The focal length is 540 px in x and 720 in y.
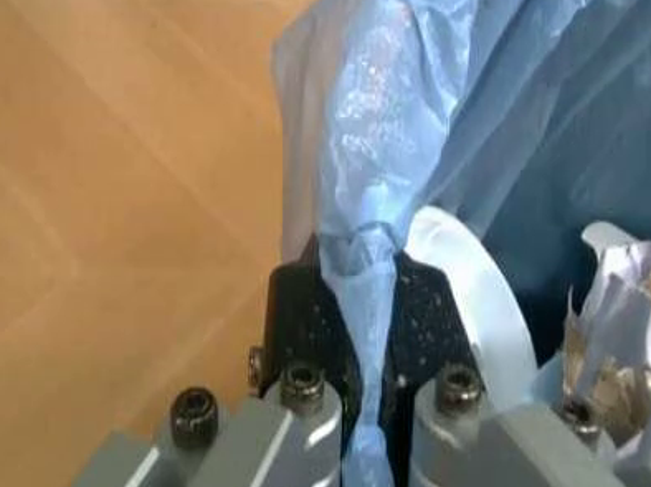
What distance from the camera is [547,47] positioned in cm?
15.7

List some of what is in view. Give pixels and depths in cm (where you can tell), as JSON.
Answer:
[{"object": "garbage", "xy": [640, 347]}, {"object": "blue bag", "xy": [361, 251], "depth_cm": 10.1}]

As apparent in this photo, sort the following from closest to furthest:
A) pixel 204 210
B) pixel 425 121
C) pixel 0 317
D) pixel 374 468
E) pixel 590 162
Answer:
1. pixel 374 468
2. pixel 425 121
3. pixel 590 162
4. pixel 0 317
5. pixel 204 210

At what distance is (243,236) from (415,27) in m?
0.487

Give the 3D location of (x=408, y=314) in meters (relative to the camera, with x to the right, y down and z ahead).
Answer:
(0.016, 0.010, 0.105)

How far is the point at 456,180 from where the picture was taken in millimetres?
190

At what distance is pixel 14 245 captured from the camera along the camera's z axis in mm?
558

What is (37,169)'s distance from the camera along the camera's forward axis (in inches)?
24.05

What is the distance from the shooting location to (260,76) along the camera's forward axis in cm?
71.5

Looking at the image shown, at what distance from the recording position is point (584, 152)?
0.193 meters

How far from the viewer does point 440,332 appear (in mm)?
103

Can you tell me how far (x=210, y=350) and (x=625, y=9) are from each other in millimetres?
434

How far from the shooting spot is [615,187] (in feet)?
0.654

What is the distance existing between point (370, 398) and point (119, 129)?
63.1 centimetres

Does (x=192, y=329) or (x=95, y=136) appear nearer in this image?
(x=192, y=329)

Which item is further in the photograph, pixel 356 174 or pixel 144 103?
pixel 144 103

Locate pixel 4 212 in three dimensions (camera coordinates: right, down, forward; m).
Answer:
(-0.357, -0.026, 0.577)

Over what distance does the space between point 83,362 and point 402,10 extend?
0.475 metres
